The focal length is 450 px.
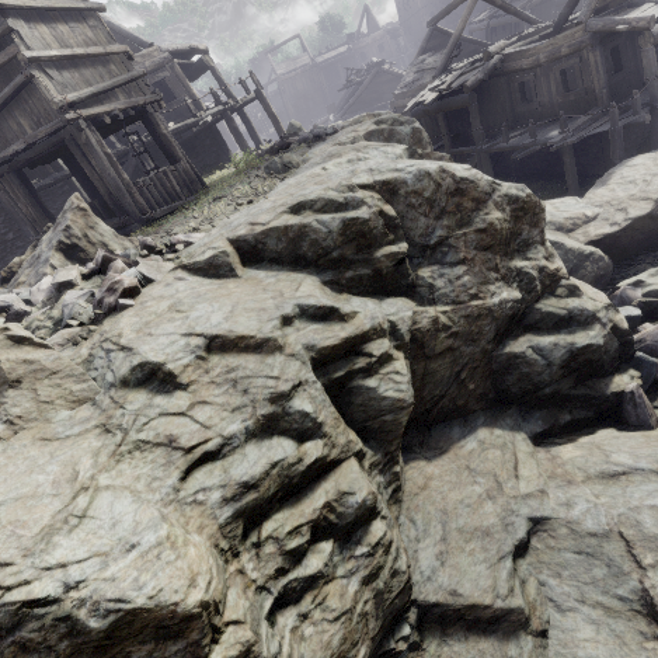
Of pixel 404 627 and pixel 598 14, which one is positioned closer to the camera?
pixel 404 627

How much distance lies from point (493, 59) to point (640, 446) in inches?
815

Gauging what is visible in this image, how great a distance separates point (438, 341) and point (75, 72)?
1162 cm

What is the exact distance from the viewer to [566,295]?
28.1 ft

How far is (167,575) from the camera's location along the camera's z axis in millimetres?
3126

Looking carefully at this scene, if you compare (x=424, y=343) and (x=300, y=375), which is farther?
(x=424, y=343)

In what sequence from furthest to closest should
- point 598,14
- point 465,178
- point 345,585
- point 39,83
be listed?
1. point 598,14
2. point 39,83
3. point 465,178
4. point 345,585

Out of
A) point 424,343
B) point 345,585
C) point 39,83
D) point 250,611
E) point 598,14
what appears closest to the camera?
point 250,611

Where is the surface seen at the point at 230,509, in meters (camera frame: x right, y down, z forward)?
(-0.85, 1.60, 3.91)

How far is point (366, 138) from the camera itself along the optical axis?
575 inches

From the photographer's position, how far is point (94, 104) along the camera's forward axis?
1264 cm

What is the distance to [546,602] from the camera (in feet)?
17.5

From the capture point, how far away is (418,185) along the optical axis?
770 cm

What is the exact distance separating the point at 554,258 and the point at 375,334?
17.3 ft

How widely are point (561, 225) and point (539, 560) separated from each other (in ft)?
35.0

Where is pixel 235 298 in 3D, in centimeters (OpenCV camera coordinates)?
(-113, -35, 572)

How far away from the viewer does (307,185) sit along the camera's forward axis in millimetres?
8229

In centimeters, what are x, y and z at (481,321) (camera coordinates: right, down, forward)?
(261, -10, 745)

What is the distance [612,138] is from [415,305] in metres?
14.0

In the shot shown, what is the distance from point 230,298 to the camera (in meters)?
5.71

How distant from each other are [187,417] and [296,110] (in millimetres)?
63826

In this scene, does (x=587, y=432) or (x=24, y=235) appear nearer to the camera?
(x=587, y=432)

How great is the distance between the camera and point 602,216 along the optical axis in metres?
13.1
